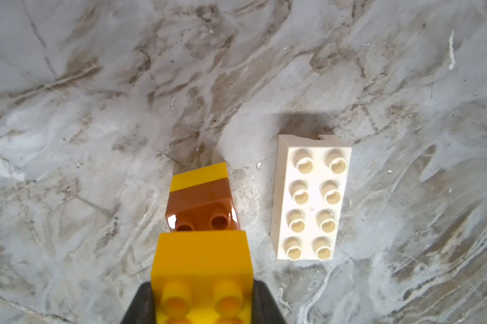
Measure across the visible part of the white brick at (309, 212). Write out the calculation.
Actual span ≈ 6.6 cm
Endpoints: (306, 260), (315, 140)
Span in the image = √((315 − 306)² + (260 − 140)²) = 120 px
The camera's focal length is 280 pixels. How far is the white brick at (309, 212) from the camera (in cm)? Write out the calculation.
Distance from the camera = focal length × actual span ÷ span in the image = 280 × 6.6 ÷ 120 = 15.4 cm
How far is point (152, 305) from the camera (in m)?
0.084
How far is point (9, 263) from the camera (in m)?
0.183
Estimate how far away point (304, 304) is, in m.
0.192
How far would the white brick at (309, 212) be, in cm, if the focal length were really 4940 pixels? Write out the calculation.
Distance from the camera = focal length × actual span ÷ span in the image = 4940 × 6.6 ÷ 120 = 271.7 cm
